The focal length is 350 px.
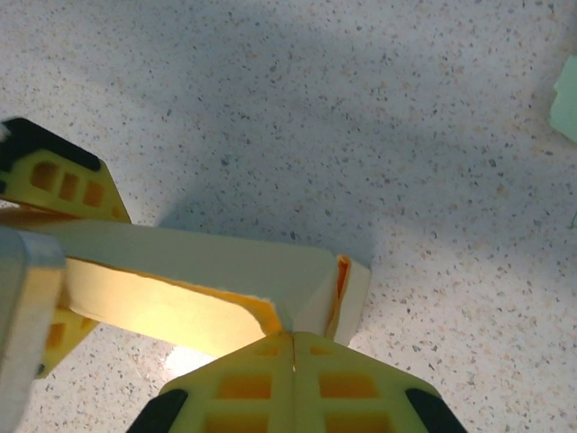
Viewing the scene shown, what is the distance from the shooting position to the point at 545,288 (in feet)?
0.60

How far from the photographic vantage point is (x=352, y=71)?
23.0 cm

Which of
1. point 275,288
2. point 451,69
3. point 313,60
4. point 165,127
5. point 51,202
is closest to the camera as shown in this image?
point 275,288

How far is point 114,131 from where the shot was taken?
0.28 m

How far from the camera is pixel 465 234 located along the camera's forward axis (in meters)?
0.20

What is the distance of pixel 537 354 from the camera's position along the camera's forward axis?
0.595 ft

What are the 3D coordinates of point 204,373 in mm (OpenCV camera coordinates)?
(-17, 30, 69)

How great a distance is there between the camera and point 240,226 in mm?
238

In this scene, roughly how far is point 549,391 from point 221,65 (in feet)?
0.93

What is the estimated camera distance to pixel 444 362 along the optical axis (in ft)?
0.63

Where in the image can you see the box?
[207,266]

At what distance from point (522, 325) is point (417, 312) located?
5.3 centimetres

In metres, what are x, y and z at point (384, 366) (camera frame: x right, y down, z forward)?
(0.019, 0.030, 0.072)

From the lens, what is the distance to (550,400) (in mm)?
177

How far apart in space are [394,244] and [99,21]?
12.02 inches

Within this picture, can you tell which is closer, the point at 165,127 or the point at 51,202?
the point at 51,202

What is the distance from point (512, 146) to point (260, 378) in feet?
0.65

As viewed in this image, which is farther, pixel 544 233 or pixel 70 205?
pixel 544 233
